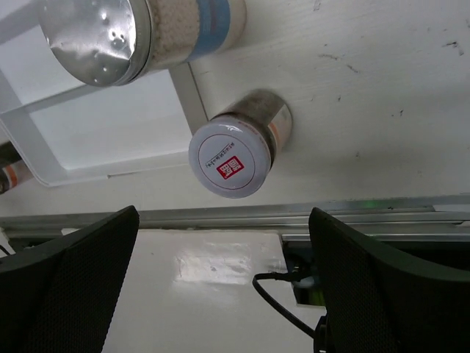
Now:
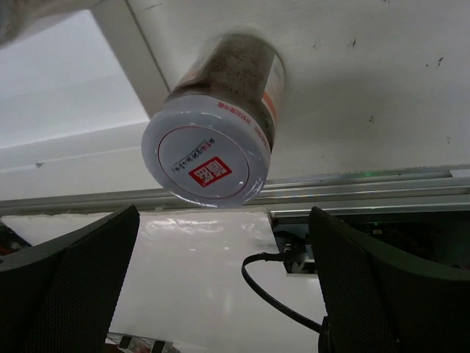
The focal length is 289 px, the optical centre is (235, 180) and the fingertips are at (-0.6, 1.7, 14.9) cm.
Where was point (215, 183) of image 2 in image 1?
[233, 176]
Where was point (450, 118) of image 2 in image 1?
[417, 155]
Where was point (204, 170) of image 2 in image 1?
[226, 166]
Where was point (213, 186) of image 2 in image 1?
[231, 178]
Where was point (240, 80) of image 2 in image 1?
[255, 113]
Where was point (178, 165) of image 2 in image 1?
[210, 162]
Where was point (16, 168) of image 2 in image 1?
[93, 177]
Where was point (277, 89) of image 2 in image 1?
[283, 125]
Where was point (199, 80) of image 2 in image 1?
[230, 111]
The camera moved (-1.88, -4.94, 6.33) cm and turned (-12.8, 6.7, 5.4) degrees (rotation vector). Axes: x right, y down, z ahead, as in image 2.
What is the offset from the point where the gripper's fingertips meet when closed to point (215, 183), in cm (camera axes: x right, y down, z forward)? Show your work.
Same point in image 1: (233, 176)
Lens distortion: small
Corrected for the turn = (233, 176) rotated by (12.8, -6.7, -5.4) degrees = (195, 112)
Parallax in y = 112 - 183 = -71 px
Pixels from centre = 112 - 180 = -68 px
Depth = (focal length * move down - pixels from centre * move ahead) / parallax = (289 * (-4.94) - (-68) * 6.33) / (-71) = (-1427.66 - (-430.44)) / (-71) = -997.22 / (-71) = 14.0 cm
Right of the camera = (x - centre x) * depth / focal length = (215 - 235) * 14.0 / 289 = -1.0 cm
Down from the camera = (y - centre y) * depth / focal length = (183 - 180) * 14.0 / 289 = 0.1 cm
Offset = (right, down, depth) - fingertips = (-1.0, 0.1, 14.0) - (-0.6, 1.7, 14.9) = (-0.4, -1.6, -0.9) cm
Is that point where the fingertips would close? maybe
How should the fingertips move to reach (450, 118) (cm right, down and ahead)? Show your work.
Same point in image 1: (417, 155)
Lens distortion: small
Corrected for the turn = (417, 155) rotated by (12.8, -6.7, -5.4) degrees = (374, 76)
Parallax in x = 374 - 450 = -76 px
Pixels from centre = 374 - 235 = 139 px
Depth = (focal length * move right - pixels from centre * move ahead) / parallax = (289 * (-1.88) - 139 * 6.33) / (-76) = (-543.32 - 879.87) / (-76) = -1423.19 / (-76) = 18.7 cm
Right of the camera: about 14.2 cm
Down from the camera: about -4.1 cm
Offset = (right, down, depth) - fingertips = (14.2, -4.1, 18.7) - (-0.6, 1.7, 14.9) = (14.8, -5.8, 3.8) cm
Is that point where the fingertips would close? no
